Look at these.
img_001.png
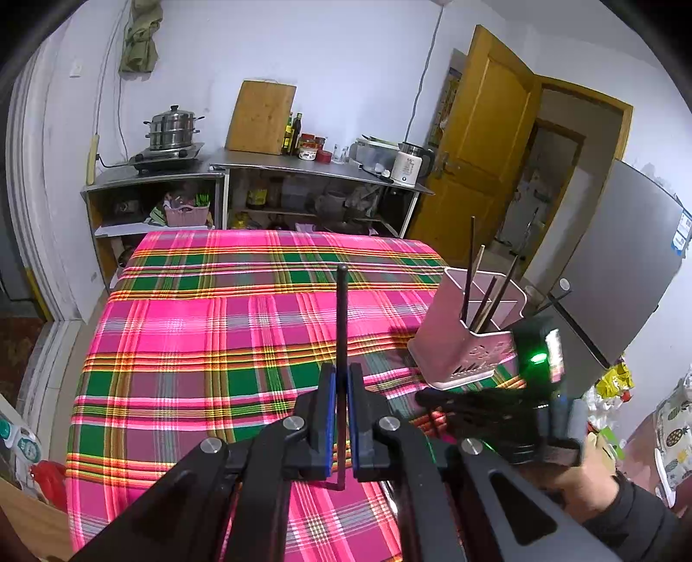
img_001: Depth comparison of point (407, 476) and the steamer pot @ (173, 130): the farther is the steamer pot @ (173, 130).
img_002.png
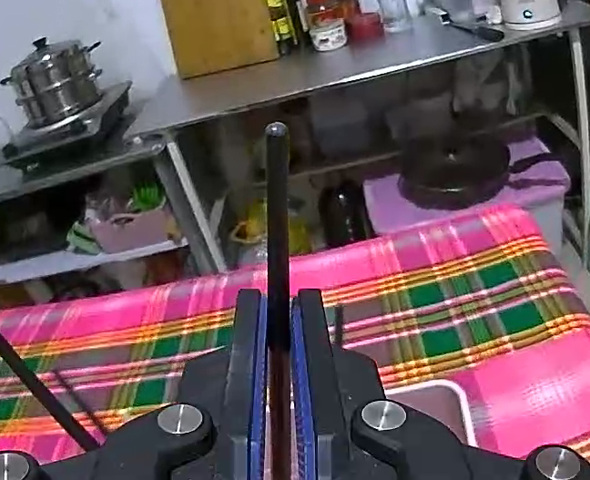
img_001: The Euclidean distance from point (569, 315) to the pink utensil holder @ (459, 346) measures 105.3 cm.
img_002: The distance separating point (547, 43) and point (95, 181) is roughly 134.7 cm.
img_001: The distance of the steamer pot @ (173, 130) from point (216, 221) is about 52.6 cm.
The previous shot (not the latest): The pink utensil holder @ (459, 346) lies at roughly 30.3 cm from the camera.
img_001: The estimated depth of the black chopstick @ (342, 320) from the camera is 11.2 cm.
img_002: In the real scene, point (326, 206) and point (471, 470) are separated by 169.8 cm, point to point.
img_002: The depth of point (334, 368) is 9.8 cm.
